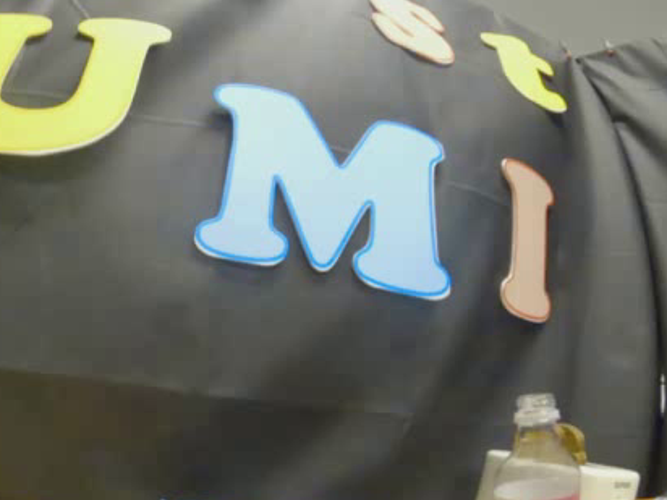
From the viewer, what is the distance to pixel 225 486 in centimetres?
57.8

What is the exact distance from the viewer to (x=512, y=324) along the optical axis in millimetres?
849

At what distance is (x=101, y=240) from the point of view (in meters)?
0.616

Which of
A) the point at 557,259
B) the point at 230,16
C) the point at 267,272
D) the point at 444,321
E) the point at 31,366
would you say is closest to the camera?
the point at 31,366

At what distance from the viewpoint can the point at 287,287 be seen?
0.701 meters

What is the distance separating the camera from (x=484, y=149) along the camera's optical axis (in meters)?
0.973

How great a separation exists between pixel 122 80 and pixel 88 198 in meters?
0.224

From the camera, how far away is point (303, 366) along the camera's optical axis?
671 millimetres

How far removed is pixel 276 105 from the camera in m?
0.814

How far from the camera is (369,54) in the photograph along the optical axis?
0.956 metres

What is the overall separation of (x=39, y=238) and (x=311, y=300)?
37.2 centimetres

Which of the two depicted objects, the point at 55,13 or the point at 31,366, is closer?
the point at 31,366

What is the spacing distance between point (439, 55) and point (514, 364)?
0.711 metres

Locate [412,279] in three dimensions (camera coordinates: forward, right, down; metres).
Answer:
(0.788, 0.120, 0.045)

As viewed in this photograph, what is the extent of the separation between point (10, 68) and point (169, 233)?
389 mm

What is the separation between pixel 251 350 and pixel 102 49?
568mm

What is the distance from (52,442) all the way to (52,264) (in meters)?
0.257

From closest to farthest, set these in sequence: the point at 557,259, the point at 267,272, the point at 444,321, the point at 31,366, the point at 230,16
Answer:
the point at 31,366
the point at 267,272
the point at 444,321
the point at 230,16
the point at 557,259

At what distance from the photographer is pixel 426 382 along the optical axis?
2.435 ft

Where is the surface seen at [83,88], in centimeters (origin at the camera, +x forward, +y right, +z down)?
(66.0, -32.5, -28.7)

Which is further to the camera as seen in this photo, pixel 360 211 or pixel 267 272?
pixel 360 211

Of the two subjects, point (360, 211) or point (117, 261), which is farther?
point (360, 211)

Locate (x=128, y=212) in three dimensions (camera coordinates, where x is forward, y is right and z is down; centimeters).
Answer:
(64.6, -26.2, -6.3)
